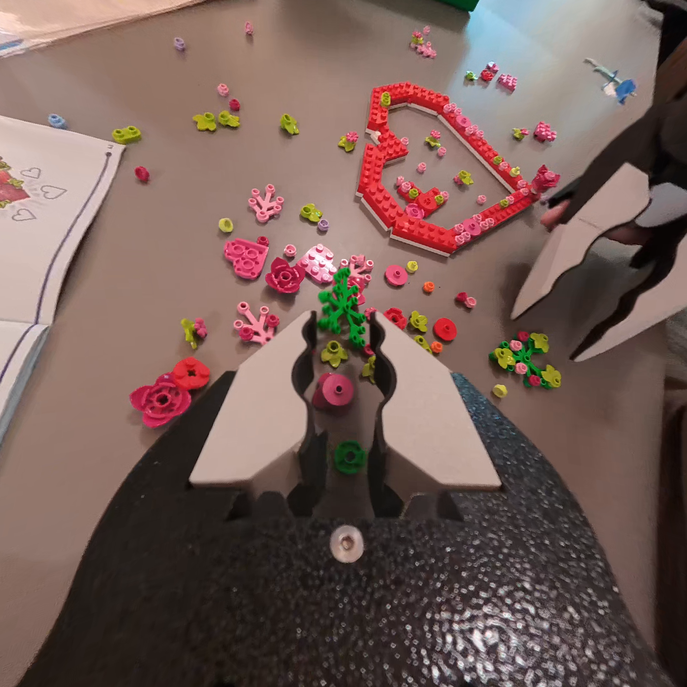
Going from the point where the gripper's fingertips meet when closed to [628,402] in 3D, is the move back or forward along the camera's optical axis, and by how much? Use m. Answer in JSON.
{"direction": "forward", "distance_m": 0.061}

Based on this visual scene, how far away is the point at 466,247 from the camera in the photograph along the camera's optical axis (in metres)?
0.230

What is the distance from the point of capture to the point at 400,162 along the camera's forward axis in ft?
0.810

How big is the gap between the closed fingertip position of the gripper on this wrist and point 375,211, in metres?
0.103

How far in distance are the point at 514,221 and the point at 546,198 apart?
0.186 ft

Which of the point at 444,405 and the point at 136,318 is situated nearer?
the point at 444,405

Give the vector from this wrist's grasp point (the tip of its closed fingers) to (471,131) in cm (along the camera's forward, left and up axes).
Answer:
(12.2, -12.2, 18.7)

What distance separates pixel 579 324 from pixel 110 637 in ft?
0.974

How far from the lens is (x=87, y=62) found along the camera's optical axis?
19.7cm

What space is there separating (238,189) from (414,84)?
245 mm

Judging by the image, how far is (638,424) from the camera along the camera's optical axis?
207 millimetres

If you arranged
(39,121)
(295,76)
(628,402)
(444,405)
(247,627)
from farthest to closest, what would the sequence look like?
(295,76), (628,402), (39,121), (444,405), (247,627)

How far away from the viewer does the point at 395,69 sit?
0.986 feet

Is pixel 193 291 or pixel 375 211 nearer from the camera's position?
pixel 193 291

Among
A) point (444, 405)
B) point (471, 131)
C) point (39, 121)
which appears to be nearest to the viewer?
point (444, 405)

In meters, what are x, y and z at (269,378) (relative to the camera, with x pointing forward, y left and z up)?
(0.091, 0.024, -0.011)

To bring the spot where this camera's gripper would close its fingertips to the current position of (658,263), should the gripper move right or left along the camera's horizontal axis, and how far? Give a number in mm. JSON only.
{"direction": "right", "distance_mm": 193}

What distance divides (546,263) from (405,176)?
0.132 metres

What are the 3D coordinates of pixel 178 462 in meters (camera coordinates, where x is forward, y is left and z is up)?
(0.067, 0.038, -0.027)

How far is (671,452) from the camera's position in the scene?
205mm

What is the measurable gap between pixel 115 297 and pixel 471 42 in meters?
0.518

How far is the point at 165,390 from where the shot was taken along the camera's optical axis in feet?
0.439

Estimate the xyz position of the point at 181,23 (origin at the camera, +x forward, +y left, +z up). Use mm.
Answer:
(237, 134, 264)

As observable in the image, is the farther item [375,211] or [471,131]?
[471,131]

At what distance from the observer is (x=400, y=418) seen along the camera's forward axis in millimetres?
78

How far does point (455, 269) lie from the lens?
0.218 meters

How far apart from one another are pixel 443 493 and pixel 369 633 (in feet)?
0.098
